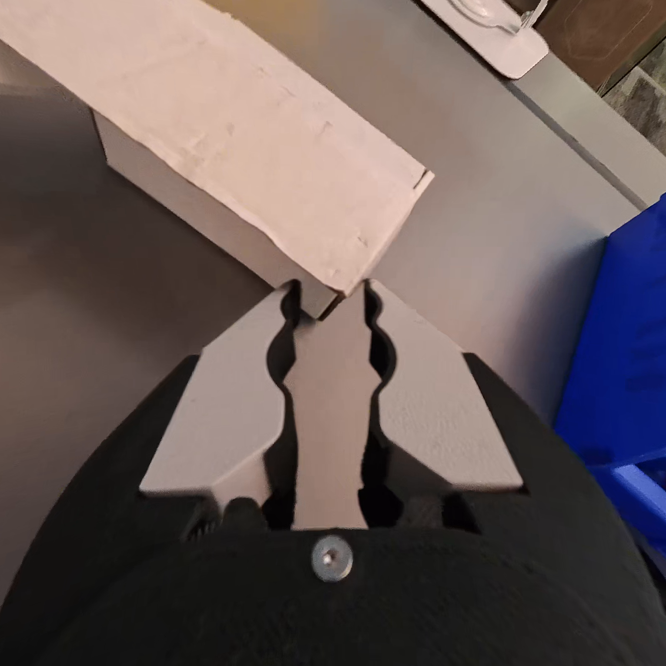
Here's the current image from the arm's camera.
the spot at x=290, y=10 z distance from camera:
31 centimeters
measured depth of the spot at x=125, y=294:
18 centimeters
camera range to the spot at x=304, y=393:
20 centimeters
